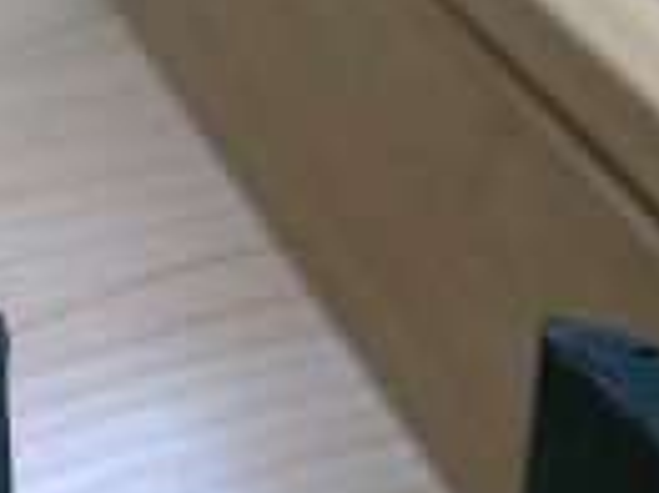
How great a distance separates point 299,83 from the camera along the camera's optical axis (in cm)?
23.3

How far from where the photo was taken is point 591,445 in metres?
0.093

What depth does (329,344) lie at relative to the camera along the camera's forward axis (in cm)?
23.5

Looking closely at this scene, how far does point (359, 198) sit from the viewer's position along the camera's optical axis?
0.224m

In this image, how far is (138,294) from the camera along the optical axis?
0.748 feet

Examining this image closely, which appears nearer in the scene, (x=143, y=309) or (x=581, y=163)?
(x=581, y=163)

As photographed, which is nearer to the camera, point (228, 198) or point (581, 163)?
point (581, 163)

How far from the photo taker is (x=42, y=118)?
25.8cm

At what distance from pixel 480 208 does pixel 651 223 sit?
0.116ft

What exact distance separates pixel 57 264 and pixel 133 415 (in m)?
0.041

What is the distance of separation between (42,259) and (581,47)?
0.116 m

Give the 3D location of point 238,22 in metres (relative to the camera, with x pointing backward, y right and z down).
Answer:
(-0.248, -0.021, -0.050)

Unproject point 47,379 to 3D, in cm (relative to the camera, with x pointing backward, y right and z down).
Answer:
(-20.6, -5.5, 2.6)

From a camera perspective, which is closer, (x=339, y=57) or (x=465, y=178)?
(x=465, y=178)

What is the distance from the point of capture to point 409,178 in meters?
0.210

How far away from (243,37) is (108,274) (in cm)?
6.1

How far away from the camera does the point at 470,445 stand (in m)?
0.209

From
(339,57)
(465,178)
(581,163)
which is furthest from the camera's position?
(339,57)

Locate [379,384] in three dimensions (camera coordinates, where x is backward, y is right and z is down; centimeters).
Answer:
(-22.9, 1.0, 2.9)

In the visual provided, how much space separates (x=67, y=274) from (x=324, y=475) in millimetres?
68

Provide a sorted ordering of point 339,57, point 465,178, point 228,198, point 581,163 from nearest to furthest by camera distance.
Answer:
1. point 581,163
2. point 465,178
3. point 339,57
4. point 228,198

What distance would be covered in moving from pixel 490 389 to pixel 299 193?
64mm

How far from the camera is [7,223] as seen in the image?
9.08 inches
